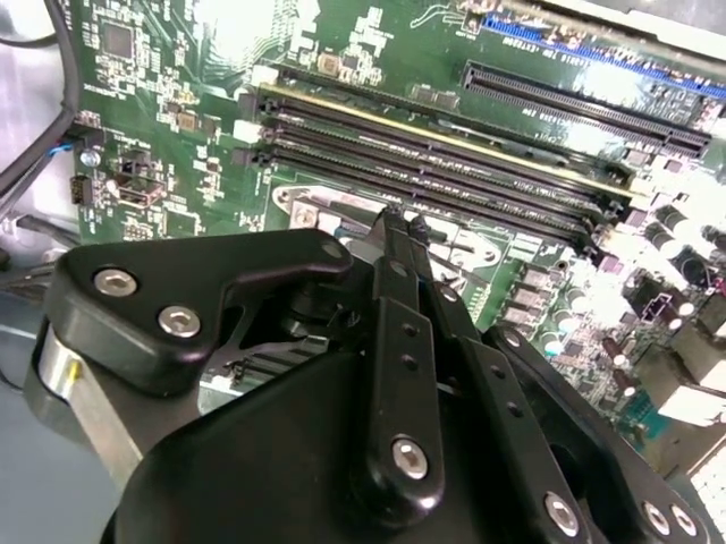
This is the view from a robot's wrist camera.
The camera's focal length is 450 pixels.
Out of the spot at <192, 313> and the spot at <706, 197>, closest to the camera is the spot at <192, 313>.
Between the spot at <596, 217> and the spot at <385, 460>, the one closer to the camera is the spot at <385, 460>.
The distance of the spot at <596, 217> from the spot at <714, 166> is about 4.6 centimeters.
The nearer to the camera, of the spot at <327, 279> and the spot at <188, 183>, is the spot at <327, 279>.
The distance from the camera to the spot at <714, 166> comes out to 17.0 centimeters.
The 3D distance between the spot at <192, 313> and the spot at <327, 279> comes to 3.9 centimeters.
